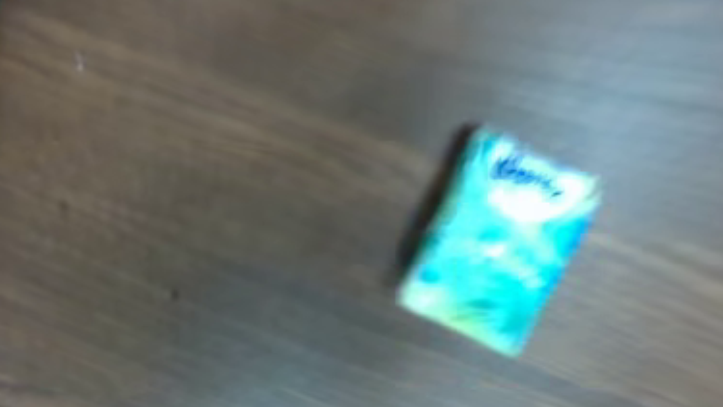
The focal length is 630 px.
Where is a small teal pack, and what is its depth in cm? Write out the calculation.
Position in the image: (508, 228)
Endpoints: (460, 331), (541, 156)
Apparent span = sqrt((541 - 460)**2 + (331 - 156)**2) = 193 px
Real span ~ 7.4 cm
Distance from the camera = focal length * real span / apparent span = 630 * 7.4 / 193 = 24.2 cm
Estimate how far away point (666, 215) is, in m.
0.260
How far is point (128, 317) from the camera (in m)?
0.282
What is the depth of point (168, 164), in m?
0.269
